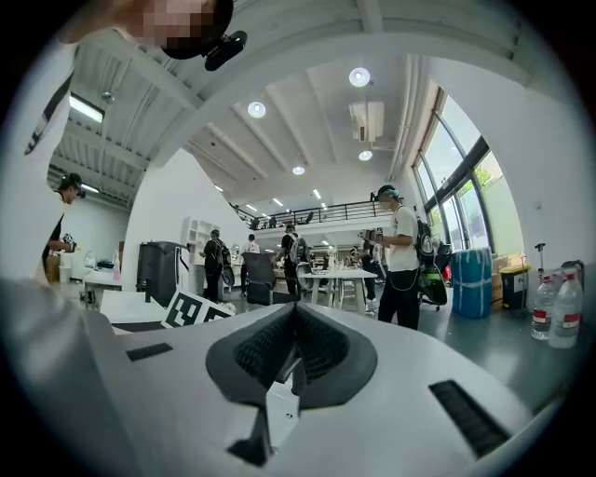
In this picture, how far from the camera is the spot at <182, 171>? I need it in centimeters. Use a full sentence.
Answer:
From the lens, the spot at <182, 171> is about 255.2 centimeters away.
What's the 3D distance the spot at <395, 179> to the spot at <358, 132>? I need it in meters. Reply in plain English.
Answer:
Straight-line distance, the spot at <395, 179> to the spot at <358, 132>: 2.683 meters.
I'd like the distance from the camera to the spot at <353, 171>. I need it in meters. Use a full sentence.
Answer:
The spot at <353, 171> has a depth from the camera of 5.371 meters.
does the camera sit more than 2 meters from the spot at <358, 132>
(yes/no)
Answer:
Yes
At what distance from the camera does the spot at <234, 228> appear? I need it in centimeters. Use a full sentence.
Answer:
The distance from the camera to the spot at <234, 228> is 452.2 centimeters.
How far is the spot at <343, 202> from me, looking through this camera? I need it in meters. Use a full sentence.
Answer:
From the viewpoint of this photo, the spot at <343, 202> is 5.527 meters away.
